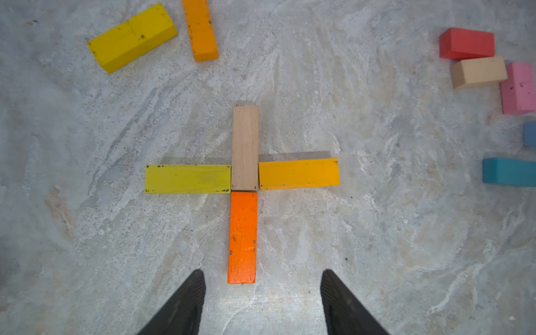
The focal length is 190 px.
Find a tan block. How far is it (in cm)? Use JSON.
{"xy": [473, 72], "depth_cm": 23.6}
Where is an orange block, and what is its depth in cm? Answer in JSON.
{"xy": [244, 200], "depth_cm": 20.1}
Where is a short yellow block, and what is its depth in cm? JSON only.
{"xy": [168, 179], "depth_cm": 19.6}
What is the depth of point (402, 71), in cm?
24.3
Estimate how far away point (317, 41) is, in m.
0.237
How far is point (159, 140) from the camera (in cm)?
21.2
